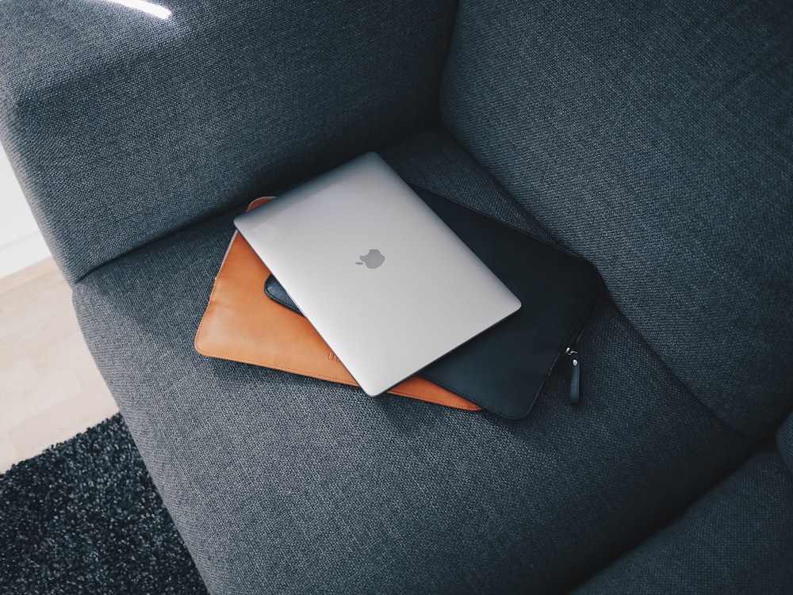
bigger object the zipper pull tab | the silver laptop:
silver laptop
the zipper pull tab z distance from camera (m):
1.05
